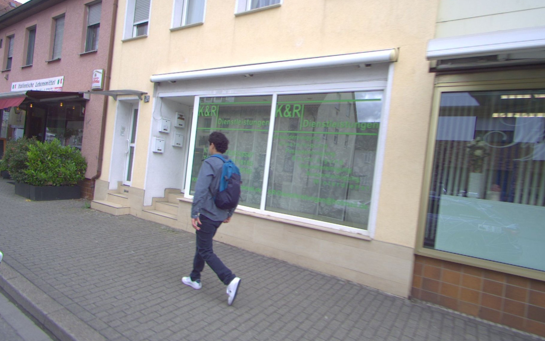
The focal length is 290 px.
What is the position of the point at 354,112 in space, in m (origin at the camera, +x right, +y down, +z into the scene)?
(1.42, -0.96, 5.06)

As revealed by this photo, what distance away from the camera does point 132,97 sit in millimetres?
6926

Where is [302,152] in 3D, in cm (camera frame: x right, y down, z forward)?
(58, -32, 556)

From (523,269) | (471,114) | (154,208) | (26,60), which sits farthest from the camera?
(26,60)

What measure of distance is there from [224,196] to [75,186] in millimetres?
6964

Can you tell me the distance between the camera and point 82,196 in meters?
8.13

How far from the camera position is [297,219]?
456cm

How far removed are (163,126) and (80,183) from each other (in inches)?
140

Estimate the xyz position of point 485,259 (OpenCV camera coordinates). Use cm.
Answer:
(239, 95, 321)

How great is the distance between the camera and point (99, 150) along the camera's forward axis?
24.8 ft

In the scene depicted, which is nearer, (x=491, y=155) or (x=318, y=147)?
(x=491, y=155)

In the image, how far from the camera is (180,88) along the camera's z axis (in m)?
6.21

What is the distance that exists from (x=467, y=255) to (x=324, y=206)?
241cm

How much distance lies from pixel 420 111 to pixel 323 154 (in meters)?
1.42

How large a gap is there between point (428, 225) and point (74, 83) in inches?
377

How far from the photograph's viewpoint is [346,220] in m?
4.97

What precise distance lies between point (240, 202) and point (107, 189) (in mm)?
5509

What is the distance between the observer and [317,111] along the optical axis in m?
5.44

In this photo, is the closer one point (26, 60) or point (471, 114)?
point (471, 114)

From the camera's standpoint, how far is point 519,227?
315 centimetres

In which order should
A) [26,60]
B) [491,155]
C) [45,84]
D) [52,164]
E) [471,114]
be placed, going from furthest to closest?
[26,60] → [45,84] → [52,164] → [471,114] → [491,155]

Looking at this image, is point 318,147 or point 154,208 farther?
point 154,208

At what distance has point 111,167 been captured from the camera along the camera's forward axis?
722 centimetres
